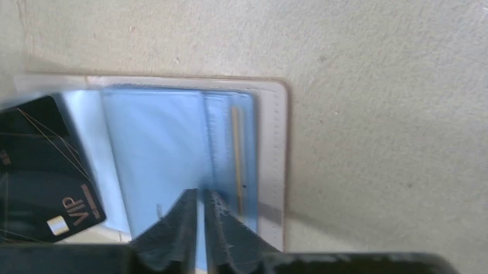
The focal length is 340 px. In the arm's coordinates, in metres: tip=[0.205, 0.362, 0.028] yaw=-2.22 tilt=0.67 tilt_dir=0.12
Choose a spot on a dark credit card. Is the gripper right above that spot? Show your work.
Dark credit card: pixel (10, 151)
Spot straight below the gripper: (217, 184)
Gap right in the image: about -0.103 m
Gap up in the image: about 0.010 m
Image right, in the arm's axes = (cos(yaw), sin(yaw)) = (cos(-2.22), sin(-2.22)) = (-0.605, -0.797)
Image up, in the arm's axes = (-sin(yaw), cos(yaw)) = (0.797, -0.605)
Move = gap right * image right + gap up * image up = -0.103 * (-0.605, -0.797) + 0.010 * (0.797, -0.605) = (0.070, 0.076) m
Goal = tip + move = (0.205, 0.362) + (0.070, 0.076) = (0.275, 0.438) m
Distance to move = sqrt(0.070^2 + 0.076^2) = 0.103 m
Lined up (within 0.02 m)? 0.103 >= 0.02, so no
